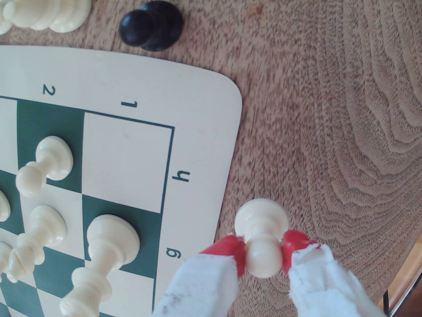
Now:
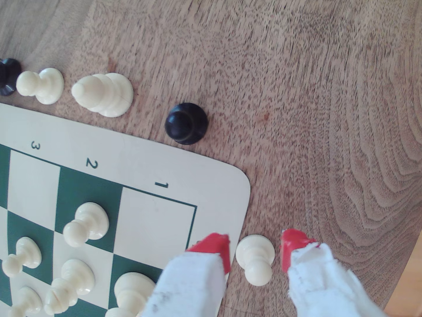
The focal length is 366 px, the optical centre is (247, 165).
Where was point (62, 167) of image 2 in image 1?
[18, 101]
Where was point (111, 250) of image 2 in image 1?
[79, 190]
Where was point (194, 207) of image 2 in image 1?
[171, 129]
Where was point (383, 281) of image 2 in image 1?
[411, 218]
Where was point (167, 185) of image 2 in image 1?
[135, 104]
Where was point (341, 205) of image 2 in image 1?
[361, 122]
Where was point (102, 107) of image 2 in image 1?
[46, 23]
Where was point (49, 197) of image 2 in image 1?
[9, 137]
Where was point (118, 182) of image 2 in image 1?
[78, 107]
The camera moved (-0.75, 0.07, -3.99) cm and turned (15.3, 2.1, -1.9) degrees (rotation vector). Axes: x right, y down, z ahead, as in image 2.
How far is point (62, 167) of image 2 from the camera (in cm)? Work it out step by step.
Match in image 1: (18, 101)
Lens distortion: too large to triangulate
Depth ≈ 16.1 cm
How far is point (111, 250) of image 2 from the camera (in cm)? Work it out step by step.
Match in image 1: (79, 190)
Lens distortion: too large to triangulate
Depth ≈ 16.9 cm
